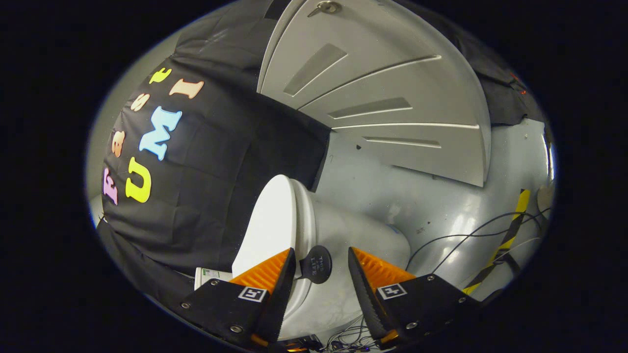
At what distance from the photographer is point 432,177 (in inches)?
18.61

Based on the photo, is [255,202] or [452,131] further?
[255,202]

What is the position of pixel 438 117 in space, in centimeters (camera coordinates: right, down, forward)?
(15.2, -9.7, 14.9)

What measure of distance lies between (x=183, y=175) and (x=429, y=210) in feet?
4.20

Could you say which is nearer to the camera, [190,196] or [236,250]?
[190,196]

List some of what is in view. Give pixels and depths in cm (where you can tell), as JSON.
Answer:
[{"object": "white toilet", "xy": [343, 235]}, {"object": "glossy grey floor", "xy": [441, 196], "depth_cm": 42.9}]

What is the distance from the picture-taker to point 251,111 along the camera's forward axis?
3.010ft

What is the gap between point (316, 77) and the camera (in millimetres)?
188

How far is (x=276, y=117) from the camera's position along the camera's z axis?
101.8 cm

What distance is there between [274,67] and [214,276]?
719 millimetres

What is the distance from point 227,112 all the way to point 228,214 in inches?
30.55

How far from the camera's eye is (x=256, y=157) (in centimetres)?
98.6

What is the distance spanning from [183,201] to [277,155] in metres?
0.76

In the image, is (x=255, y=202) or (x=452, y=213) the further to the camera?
(x=255, y=202)

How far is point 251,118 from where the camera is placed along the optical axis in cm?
92.8

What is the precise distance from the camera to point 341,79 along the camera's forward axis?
17.3 cm

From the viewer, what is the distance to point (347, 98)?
229 mm

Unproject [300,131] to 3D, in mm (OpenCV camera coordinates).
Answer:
(-154, -441, 1127)
